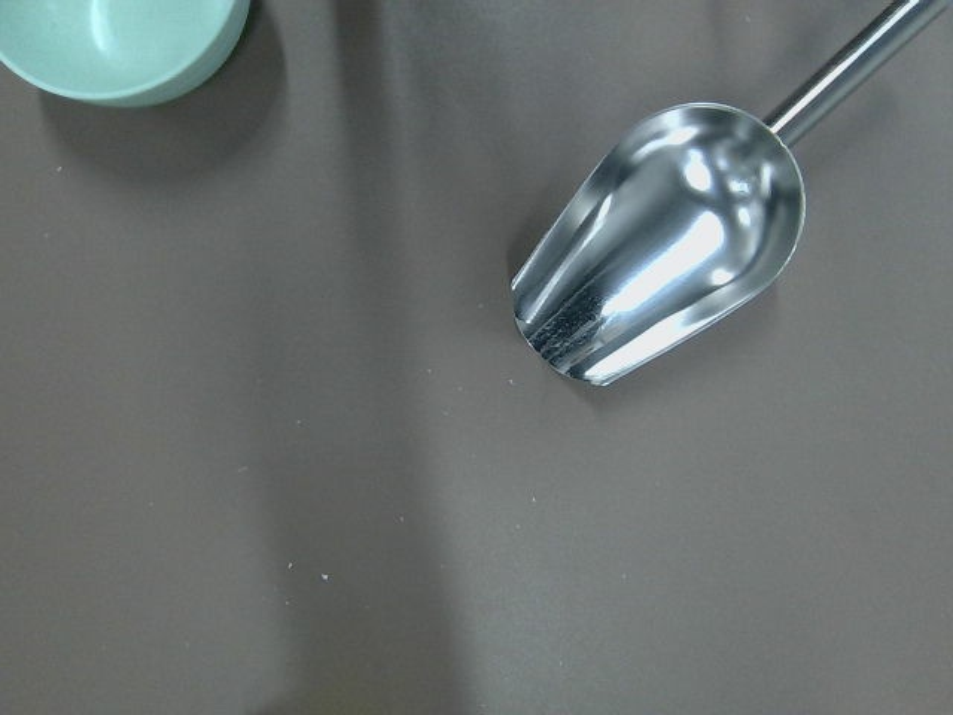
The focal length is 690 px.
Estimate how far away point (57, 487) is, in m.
0.37
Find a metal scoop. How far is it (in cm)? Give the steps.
Position in the image: (663, 246)
Edge pixels: (672, 107), (800, 236)
Span in the image = √((800 − 672)² + (236 − 107)²) = 182 px
True span ≈ 8.4 cm
Distance from the camera = focal length × true span / span in the image = 690 × 8.4 / 182 = 31.8 cm
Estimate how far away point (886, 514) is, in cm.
35.9
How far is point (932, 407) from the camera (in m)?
0.36
